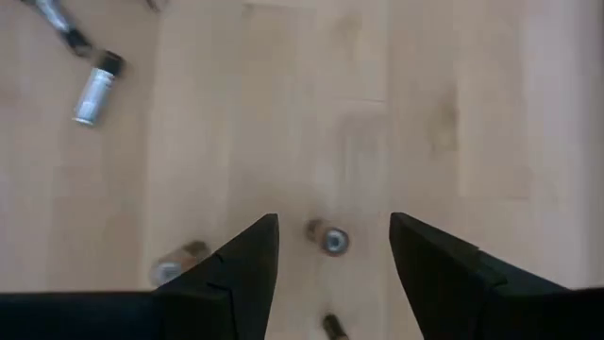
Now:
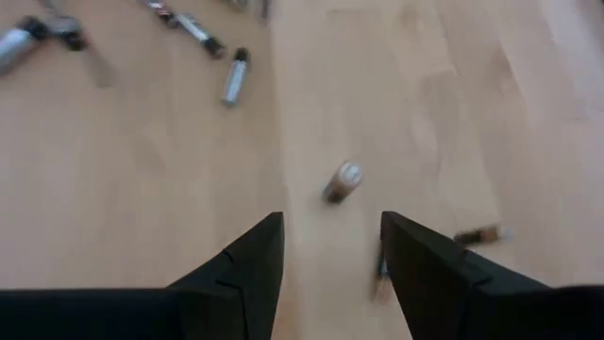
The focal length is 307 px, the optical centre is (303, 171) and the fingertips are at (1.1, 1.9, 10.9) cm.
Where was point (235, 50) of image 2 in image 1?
[102, 53]
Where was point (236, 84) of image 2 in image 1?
[92, 102]
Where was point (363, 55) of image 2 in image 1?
[277, 71]
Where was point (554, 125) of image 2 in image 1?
[485, 199]
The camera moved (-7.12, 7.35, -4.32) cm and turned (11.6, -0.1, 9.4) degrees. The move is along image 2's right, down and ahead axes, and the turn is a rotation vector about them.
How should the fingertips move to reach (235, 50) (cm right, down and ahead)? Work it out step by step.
Same point in image 1: (102, 53)
Lens distortion: small
Without the rotation = (102, 53) rotated by (-11.6, 0.1, -9.4) degrees = (101, 152)
Parallax in x = 101 − 235 = -134 px
Pixels from centre = 101 − 303 = -202 px
Depth = (focal length × move right − pixels from centre × move ahead) ÷ parallax = (307 × (-7.12) − (-202) × (-4.32)) ÷ (-134) = (-2185.84 − 872.64) ÷ (-134) = -3058.48 ÷ (-134) = 22.8 cm
Right of the camera = (x − centre x) × depth ÷ focal length = (235 − 303) × 22.8 ÷ 307 = -5.1 cm
Down from the camera = (y − centre y) × depth ÷ focal length = (50 − 171) × 22.8 ÷ 307 = -9.0 cm
Offset = (right, down, depth) − fingertips = (-5.1, -9.0, 22.8) − (1.1, 1.9, 10.9) = (-6.2, -10.9, 11.9) cm
Would closing now pinch that exact spot? no
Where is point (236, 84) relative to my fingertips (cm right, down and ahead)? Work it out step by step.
Same point in image 1: (92, 102)
Lens distortion: small
Without the rotation = (92, 102) rotated by (-11.6, 0.1, -9.4) degrees = (92, 200)
Parallax in x = 92 − 236 = -144 px
Pixels from centre = 92 − 303 = -211 px
Depth = (focal length × move right − pixels from centre × move ahead) ÷ parallax = (307 × (-7.12) − (-211) × (-4.32)) ÷ (-144) = (-2185.84 − 911.52) ÷ (-144) = -3097.36 ÷ (-144) = 21.5 cm
Right of the camera = (x − centre x) × depth ÷ focal length = (236 − 303) × 21.5 ÷ 307 = -4.7 cm
Down from the camera = (y − centre y) × depth ÷ focal length = (84 − 171) × 21.5 ÷ 307 = -6.1 cm
Offset = (right, down, depth) − fingertips = (-4.7, -6.1, 21.5) − (1.1, 1.9, 10.9) = (-5.8, -8.0, 10.6) cm
Would closing now pinch that exact spot? no
